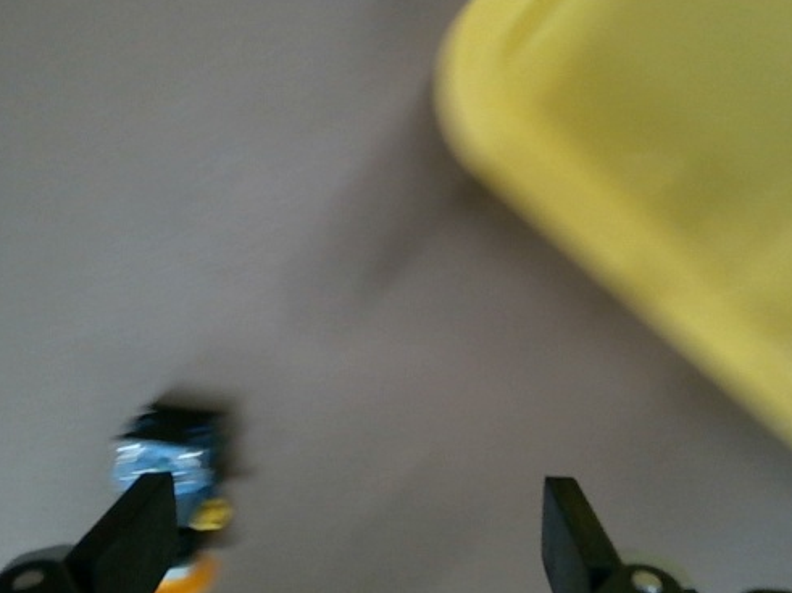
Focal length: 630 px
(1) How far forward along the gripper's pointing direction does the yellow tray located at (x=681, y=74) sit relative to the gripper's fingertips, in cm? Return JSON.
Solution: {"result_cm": 7}
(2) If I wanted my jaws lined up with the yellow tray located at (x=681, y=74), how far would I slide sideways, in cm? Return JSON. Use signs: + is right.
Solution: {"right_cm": 11}
